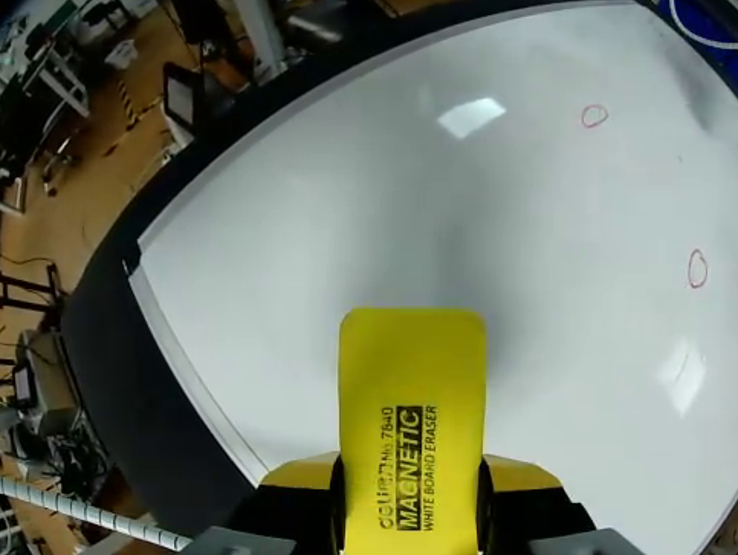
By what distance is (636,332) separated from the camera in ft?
0.532

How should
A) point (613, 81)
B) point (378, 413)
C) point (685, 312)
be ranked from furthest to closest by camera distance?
1. point (613, 81)
2. point (685, 312)
3. point (378, 413)

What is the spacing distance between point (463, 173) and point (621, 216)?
124mm

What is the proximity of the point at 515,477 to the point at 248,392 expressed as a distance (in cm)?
16.2

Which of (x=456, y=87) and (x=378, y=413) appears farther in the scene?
(x=456, y=87)

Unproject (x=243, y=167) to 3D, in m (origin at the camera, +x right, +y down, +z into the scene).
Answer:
(-0.094, -0.083, 0.217)

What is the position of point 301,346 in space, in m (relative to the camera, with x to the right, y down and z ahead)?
(-0.040, 0.039, 0.184)

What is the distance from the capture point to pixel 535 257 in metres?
0.181

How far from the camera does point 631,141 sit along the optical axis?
0.195 meters

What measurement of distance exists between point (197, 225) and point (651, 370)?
1.125ft

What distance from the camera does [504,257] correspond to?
183mm

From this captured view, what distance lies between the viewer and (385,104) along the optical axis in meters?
0.217

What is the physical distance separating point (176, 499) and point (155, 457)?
0.036m

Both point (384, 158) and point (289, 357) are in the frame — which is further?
point (384, 158)

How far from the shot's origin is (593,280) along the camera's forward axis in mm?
174

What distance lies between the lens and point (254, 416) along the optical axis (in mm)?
177

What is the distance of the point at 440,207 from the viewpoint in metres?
0.194

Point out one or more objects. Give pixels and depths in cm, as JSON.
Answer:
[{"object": "yellow eraser", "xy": [407, 405], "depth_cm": 8.6}]
